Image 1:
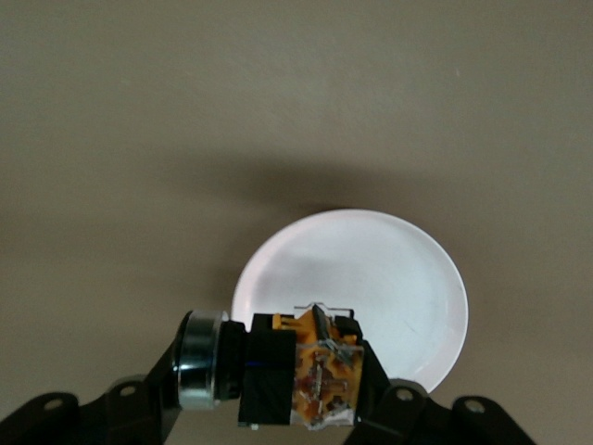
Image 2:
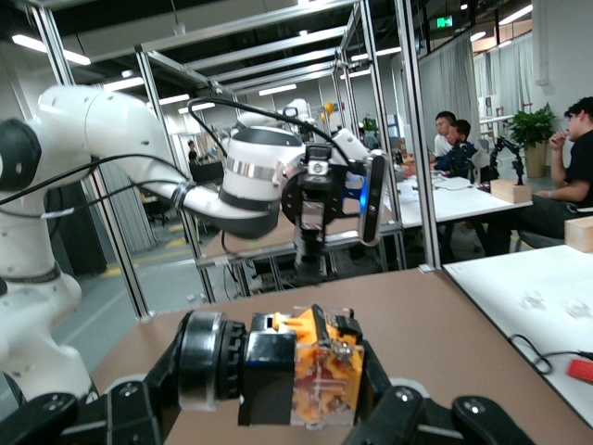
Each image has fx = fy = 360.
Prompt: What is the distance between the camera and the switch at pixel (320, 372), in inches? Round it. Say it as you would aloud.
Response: Five inches

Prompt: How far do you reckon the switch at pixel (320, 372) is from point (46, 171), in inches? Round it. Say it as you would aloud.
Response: Twenty-one inches

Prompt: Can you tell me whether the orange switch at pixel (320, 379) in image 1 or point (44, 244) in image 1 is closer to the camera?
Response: The orange switch at pixel (320, 379) in image 1

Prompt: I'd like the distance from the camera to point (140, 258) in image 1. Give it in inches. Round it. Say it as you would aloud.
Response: Twelve inches

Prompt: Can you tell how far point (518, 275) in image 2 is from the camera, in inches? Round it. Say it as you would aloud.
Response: Forty-seven inches

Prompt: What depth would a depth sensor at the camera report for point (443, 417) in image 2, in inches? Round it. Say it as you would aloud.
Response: Four inches

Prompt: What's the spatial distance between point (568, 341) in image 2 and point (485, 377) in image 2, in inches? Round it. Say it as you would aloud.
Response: Ten inches

